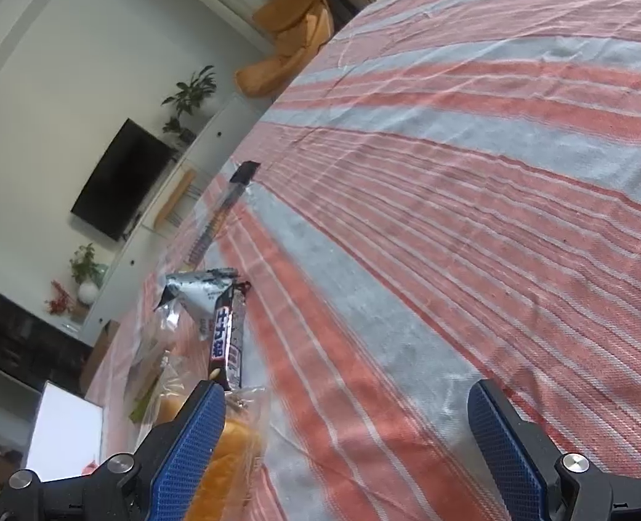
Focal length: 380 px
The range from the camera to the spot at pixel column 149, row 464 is 72 mm.
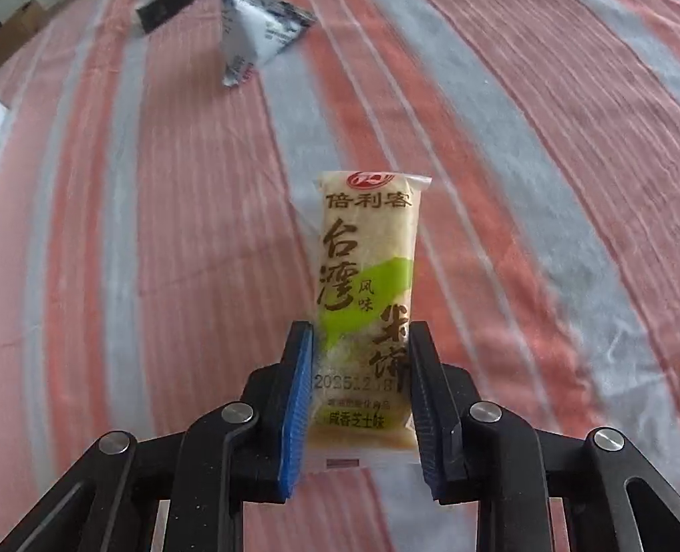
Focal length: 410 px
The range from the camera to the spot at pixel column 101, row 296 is 184 mm.
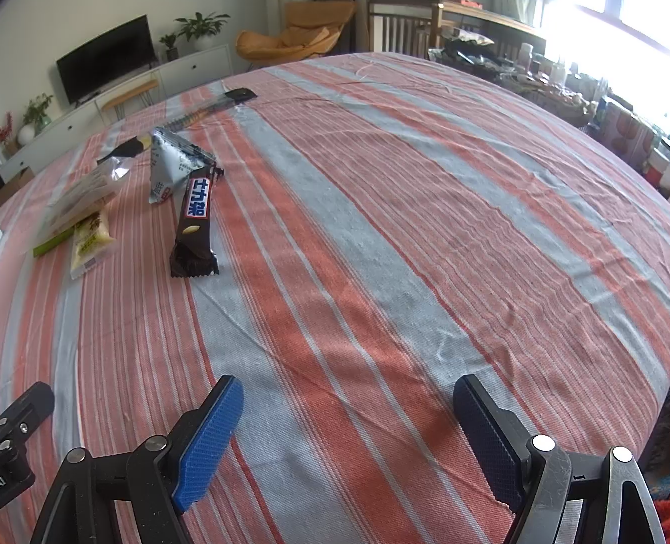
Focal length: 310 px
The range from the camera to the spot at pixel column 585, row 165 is 238 mm.
